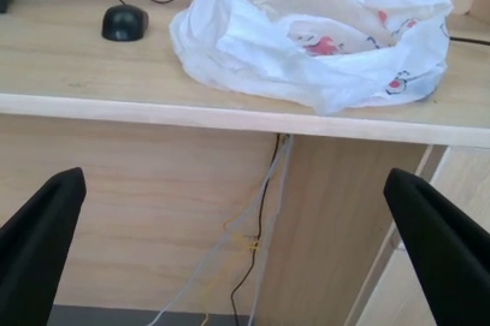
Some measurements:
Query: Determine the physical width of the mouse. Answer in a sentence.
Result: Side to side, the width of the mouse is about 5.4 centimeters.
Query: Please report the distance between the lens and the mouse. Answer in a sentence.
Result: The mouse appears at a camera distance of 46.5 centimeters.
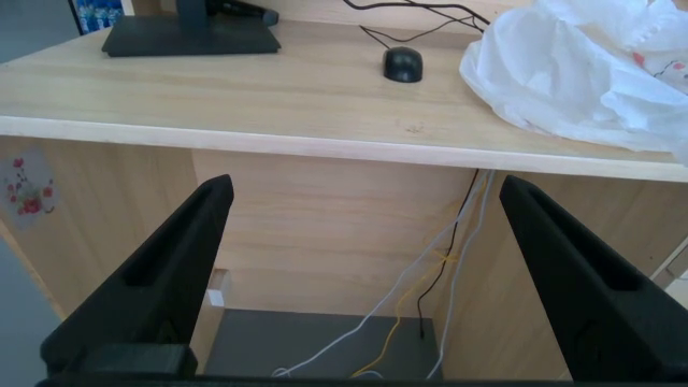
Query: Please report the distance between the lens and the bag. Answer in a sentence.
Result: The bag appears at a camera distance of 29.6 centimeters.
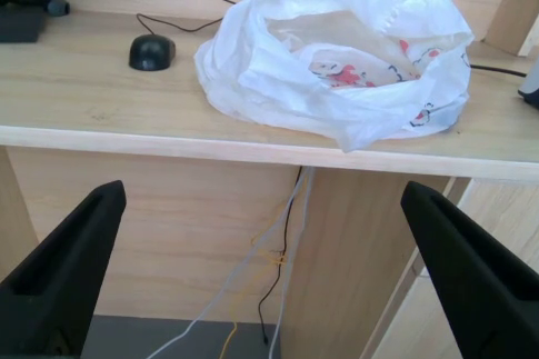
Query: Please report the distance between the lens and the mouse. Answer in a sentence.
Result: The mouse appears at a camera distance of 43.8 centimeters.
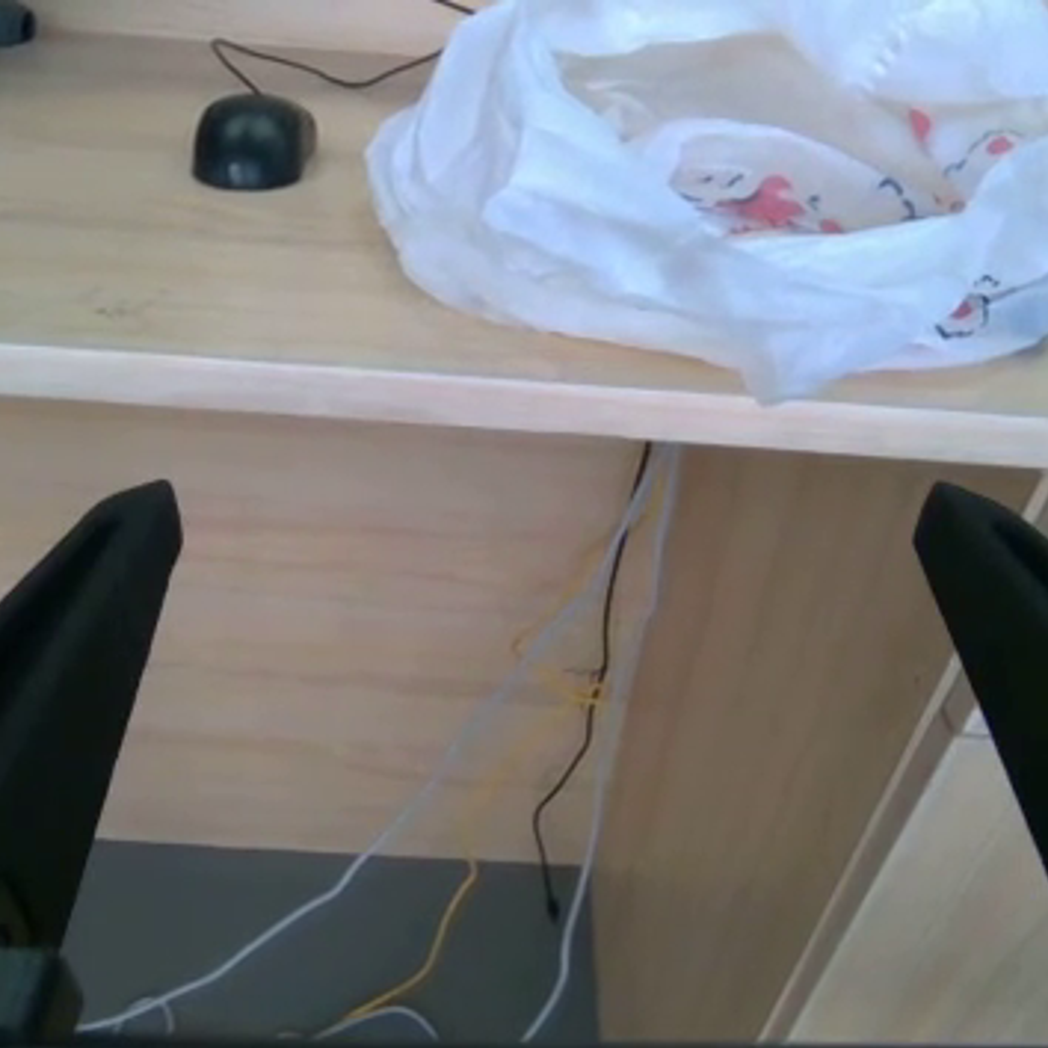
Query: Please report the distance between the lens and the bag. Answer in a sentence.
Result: The bag appears at a camera distance of 46.4 centimeters.
